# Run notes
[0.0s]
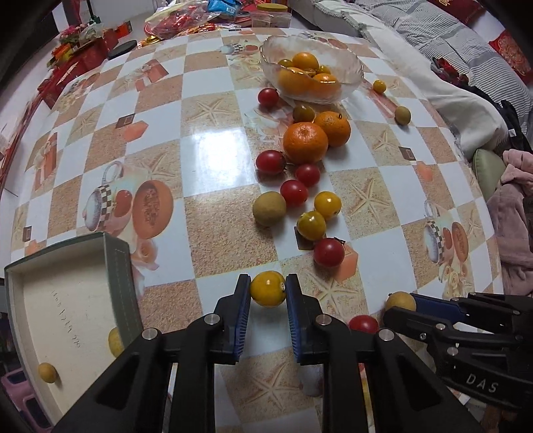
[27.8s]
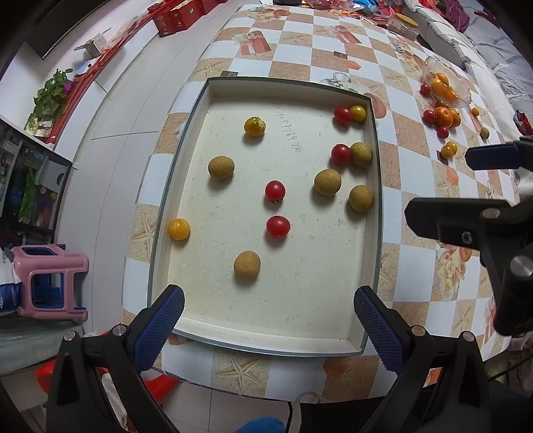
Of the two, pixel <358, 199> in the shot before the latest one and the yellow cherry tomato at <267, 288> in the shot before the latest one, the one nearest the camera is the yellow cherry tomato at <267, 288> in the shot before the latest one.
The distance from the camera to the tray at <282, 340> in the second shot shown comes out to 18.3cm.
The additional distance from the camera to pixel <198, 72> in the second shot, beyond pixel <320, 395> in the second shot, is 7.0cm.
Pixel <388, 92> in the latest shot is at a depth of 23.8cm.
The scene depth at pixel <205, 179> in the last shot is 21.3cm.
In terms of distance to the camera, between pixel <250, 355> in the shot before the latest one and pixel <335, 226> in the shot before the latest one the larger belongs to pixel <335, 226> in the shot before the latest one.
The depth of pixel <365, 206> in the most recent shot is 18.8cm.
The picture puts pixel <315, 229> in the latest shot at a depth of 20.3cm.
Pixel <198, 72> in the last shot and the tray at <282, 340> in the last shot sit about 38.3cm from each other.
